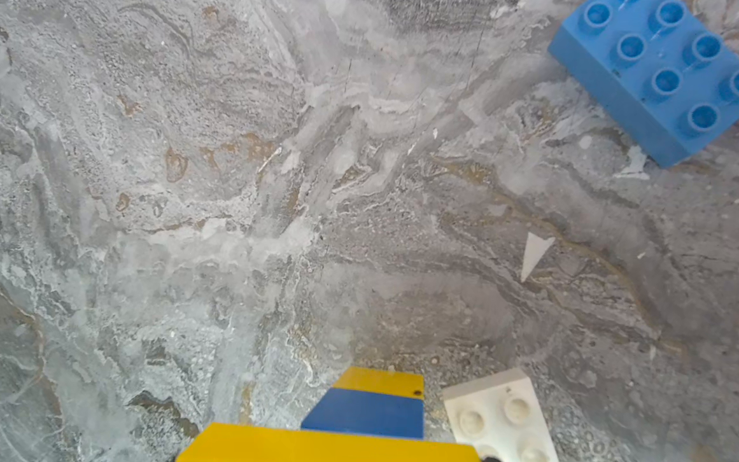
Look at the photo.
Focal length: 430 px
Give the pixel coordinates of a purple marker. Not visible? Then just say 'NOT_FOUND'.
NOT_FOUND
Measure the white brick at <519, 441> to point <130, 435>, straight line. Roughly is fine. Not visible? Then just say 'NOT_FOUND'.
approx. 17 cm
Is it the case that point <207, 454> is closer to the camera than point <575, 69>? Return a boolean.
true
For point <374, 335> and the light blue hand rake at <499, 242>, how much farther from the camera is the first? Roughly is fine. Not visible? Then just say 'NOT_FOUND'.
NOT_FOUND
